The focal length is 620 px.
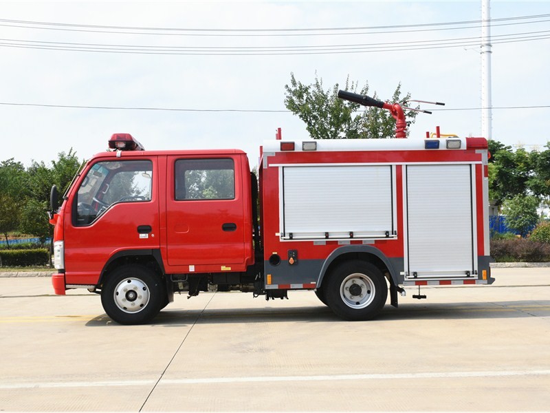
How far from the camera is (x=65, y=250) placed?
9.65 meters

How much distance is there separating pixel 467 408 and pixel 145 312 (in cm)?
585

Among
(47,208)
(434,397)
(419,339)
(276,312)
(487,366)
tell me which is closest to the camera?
(434,397)

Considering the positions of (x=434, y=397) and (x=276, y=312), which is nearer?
(x=434, y=397)

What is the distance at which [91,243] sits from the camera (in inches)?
381

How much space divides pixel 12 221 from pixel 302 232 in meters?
18.9

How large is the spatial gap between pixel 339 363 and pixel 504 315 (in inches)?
183

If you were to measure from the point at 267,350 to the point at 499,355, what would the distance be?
279cm

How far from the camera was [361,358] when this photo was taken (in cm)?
723

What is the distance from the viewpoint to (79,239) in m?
9.66

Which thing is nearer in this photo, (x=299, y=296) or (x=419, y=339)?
(x=419, y=339)

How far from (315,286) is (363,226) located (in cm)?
122

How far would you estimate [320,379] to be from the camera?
6.30m

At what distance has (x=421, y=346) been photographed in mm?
7898

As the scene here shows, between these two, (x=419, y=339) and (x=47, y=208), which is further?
(x=47, y=208)

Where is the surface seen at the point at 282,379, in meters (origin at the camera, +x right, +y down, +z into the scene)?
(0.07, 1.76, 6.32)

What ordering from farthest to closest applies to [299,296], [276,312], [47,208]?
1. [47,208]
2. [299,296]
3. [276,312]

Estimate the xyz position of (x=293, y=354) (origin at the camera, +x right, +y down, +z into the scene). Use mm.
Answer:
(231, 1799, 7586)

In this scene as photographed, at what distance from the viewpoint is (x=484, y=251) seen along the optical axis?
9.96m

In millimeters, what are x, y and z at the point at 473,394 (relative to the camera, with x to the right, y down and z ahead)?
(1815, 1714, 5691)

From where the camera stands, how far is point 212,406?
545 cm

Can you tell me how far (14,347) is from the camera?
8.37 metres

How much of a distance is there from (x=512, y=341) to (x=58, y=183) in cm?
1824
